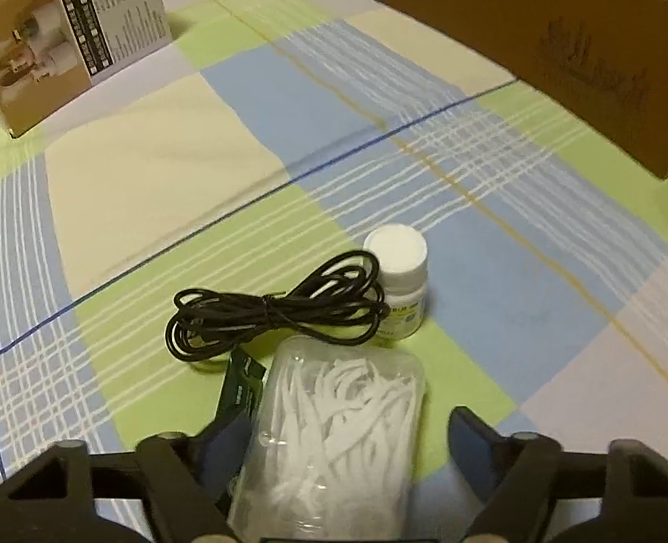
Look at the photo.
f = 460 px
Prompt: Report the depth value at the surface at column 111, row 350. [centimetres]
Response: Looks like 21.0cm.

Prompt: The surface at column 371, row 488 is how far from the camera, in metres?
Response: That's 0.134m.

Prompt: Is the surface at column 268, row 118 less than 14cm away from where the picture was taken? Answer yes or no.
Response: No.

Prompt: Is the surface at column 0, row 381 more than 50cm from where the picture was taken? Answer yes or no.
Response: No.

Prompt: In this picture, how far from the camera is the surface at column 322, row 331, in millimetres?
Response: About 172mm.

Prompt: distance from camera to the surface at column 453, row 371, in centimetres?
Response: I'd estimate 19.0cm.

